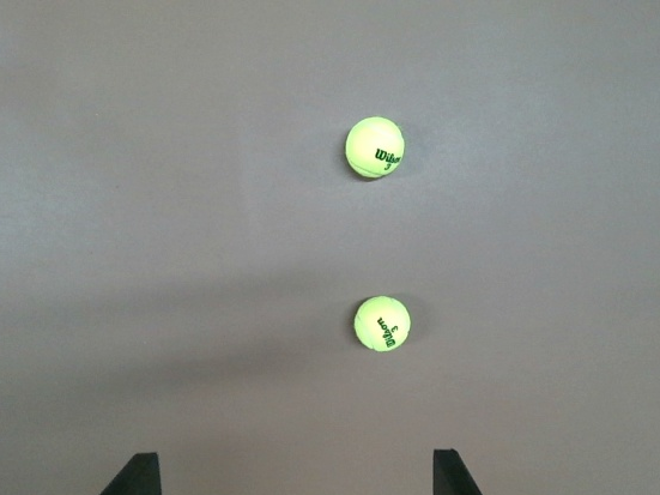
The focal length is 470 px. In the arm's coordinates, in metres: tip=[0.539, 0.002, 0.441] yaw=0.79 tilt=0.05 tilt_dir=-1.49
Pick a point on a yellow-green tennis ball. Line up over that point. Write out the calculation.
Yellow-green tennis ball: at (374, 143)
Going straight down, the gripper lands at: (327, 282)
Offset right in the image ≈ 0.055 m
Offset up in the image ≈ 0.165 m
Image right, in the arm's axes = (cos(yaw), sin(yaw)) = (cos(0.79), sin(0.79)) = (0.704, 0.710)
Image up, in the arm's axes = (-sin(yaw), cos(yaw)) = (-0.710, 0.704)
Move = offset right * image right + offset up * image up = 0.055 * (0.704, 0.710) + 0.165 * (-0.710, 0.704) = (-0.078, 0.155) m
Goal = tip + move = (0.539, 0.002) + (-0.078, 0.155) = (0.461, 0.157) m
Length of the move = sqrt((-0.078)^2 + 0.155^2) = 0.174 m
Lined up already (within 0.02 m)? 0.174 >= 0.02, so no
